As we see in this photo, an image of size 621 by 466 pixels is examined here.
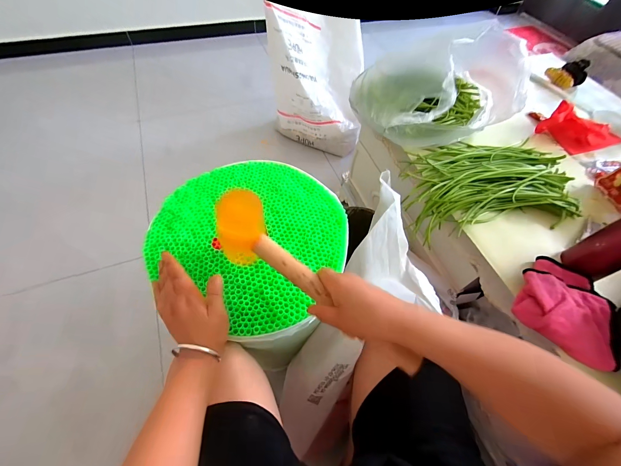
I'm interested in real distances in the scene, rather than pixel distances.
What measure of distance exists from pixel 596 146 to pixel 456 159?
1.316 ft

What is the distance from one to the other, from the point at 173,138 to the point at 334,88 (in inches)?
63.85

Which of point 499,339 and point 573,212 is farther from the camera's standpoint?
point 573,212

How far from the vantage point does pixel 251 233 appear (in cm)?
38.1

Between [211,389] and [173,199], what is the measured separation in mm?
345

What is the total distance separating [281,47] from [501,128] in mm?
858

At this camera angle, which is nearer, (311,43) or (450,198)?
(450,198)

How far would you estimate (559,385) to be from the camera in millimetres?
263

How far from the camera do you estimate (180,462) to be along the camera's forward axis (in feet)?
0.974

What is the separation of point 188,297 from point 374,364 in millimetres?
316

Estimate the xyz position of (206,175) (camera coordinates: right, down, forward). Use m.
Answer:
(-0.212, -0.118, 0.584)

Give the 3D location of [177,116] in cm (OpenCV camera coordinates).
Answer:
(-108.0, -94.0, 232.4)

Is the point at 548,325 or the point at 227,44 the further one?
the point at 227,44

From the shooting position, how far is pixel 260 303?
430mm

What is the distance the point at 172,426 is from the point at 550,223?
0.732m

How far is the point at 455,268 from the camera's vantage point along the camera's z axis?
0.712m

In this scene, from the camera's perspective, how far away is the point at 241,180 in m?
0.566

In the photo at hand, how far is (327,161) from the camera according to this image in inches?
55.64

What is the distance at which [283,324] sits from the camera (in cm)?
41.6

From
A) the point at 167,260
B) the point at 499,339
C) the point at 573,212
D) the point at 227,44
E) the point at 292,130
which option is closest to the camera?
the point at 499,339

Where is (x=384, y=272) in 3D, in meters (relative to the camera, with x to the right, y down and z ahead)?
(0.133, 0.070, 0.516)

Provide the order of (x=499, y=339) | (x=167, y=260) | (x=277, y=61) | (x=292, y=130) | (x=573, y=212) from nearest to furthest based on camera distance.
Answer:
(x=499, y=339)
(x=167, y=260)
(x=573, y=212)
(x=277, y=61)
(x=292, y=130)

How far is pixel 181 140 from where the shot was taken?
7.853 ft
